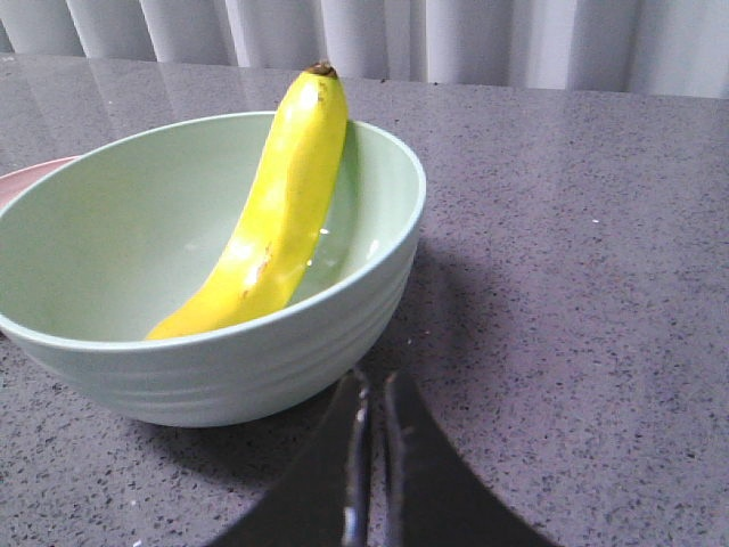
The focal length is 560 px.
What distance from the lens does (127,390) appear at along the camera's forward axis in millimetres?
192

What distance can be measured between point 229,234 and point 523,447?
20.6 cm

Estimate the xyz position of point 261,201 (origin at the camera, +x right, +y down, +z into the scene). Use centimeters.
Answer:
(-5.7, -3.2, 29.3)

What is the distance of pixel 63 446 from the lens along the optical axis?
0.857 ft

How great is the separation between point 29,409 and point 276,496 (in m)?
0.265

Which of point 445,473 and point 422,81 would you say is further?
point 422,81

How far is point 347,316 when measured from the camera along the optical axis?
0.202m

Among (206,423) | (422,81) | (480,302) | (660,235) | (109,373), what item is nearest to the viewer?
(109,373)

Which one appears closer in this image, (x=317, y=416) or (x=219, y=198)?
(x=317, y=416)

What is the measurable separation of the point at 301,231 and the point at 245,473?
0.119 meters

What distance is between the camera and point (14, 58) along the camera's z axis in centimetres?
86.0

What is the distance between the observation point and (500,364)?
0.923 ft

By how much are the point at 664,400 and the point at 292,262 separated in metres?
0.188

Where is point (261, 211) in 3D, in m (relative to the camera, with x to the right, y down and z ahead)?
(-0.056, -0.026, 0.291)

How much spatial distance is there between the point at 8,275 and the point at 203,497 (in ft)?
0.415

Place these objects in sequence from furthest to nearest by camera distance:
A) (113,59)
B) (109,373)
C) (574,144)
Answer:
(113,59) → (574,144) → (109,373)

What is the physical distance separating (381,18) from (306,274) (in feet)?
1.372

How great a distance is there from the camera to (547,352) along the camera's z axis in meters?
0.286

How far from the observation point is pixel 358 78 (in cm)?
67.1

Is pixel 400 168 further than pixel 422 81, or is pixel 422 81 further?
pixel 422 81

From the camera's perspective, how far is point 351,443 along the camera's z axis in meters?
0.085

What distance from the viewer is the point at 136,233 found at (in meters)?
0.322

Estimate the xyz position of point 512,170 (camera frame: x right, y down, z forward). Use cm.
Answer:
(11.5, -7.3, 44.9)
